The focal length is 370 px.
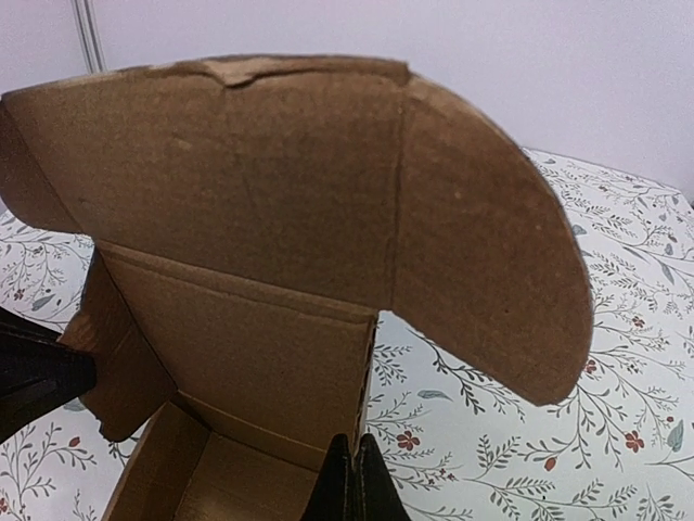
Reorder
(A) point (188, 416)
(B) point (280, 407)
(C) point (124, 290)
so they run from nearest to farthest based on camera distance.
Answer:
(C) point (124, 290), (B) point (280, 407), (A) point (188, 416)

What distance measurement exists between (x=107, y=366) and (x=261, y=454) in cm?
12.8

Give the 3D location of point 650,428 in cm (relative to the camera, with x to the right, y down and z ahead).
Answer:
(23.8, 13.4, 20.2)

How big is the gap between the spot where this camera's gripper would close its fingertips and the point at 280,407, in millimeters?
54

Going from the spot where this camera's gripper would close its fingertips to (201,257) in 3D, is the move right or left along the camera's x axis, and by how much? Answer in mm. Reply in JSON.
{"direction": "left", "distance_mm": 38}

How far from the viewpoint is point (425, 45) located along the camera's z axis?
0.461 meters

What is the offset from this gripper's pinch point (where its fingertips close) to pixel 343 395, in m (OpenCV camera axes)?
(-0.003, -0.009, 0.020)

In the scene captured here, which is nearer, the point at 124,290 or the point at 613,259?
the point at 124,290

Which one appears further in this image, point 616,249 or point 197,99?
point 616,249

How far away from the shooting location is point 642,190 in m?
0.446

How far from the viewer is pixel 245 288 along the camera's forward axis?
0.298 feet

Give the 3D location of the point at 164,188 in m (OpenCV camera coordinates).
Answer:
(-0.038, -0.014, 0.069)

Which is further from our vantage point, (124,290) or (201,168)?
(124,290)

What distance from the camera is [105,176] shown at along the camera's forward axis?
71 mm

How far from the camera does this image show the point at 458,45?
449mm

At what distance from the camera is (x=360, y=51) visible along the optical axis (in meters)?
0.493

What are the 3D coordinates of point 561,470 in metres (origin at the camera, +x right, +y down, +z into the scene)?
(0.144, 0.144, 0.193)

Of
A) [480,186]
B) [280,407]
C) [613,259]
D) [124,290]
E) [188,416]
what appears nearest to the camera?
[480,186]

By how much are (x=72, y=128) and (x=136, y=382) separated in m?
0.114

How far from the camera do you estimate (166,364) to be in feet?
0.486

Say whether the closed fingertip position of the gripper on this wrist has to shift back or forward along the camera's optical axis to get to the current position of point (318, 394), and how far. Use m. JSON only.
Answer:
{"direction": "forward", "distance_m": 0.025}

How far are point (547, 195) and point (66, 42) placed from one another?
0.847m

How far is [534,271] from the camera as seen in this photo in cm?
5.3

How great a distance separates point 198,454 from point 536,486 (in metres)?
0.220

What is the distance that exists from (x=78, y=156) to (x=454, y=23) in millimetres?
516

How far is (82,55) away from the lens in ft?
1.796

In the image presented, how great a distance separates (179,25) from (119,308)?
0.616 meters
